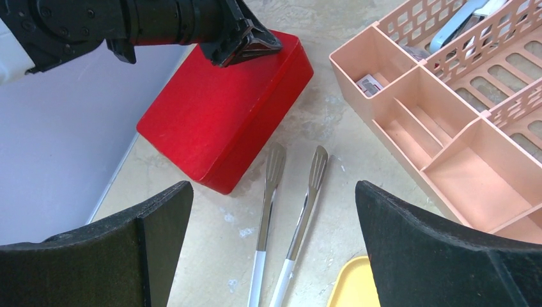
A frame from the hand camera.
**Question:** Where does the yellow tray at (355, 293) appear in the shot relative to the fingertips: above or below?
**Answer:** Below

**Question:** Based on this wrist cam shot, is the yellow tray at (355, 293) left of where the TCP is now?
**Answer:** No

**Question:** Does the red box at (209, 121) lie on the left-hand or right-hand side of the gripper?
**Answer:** Left

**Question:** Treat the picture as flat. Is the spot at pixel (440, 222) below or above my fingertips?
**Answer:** Below

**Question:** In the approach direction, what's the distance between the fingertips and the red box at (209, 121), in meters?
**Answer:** 0.211 m

